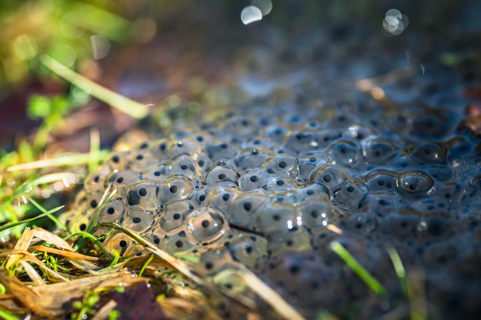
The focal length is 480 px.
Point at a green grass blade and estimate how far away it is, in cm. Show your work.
Pixel: (96, 88)
Endpoints: (40, 58), (145, 115)
Size in pixels = sqrt((145 - 40)^2 + (115 - 58)^2) = 119 px
True size: about 4.2 cm
Distance from the camera = focal length * true size / size in pixels = 480 * 4.2 / 119 = 16.9 cm
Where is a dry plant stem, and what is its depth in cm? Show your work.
Pixel: (179, 264)
Endpoints: (104, 222), (254, 307)
Size in pixels = sqrt((254 - 104)^2 + (307 - 222)^2) = 172 px
True size: about 3.6 cm
Distance from the camera = focal length * true size / size in pixels = 480 * 3.6 / 172 = 10.0 cm
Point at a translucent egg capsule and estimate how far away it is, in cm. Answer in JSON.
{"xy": [382, 203], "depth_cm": 10.8}
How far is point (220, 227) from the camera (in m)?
0.11
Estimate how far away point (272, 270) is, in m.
0.10
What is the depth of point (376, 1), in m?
0.18
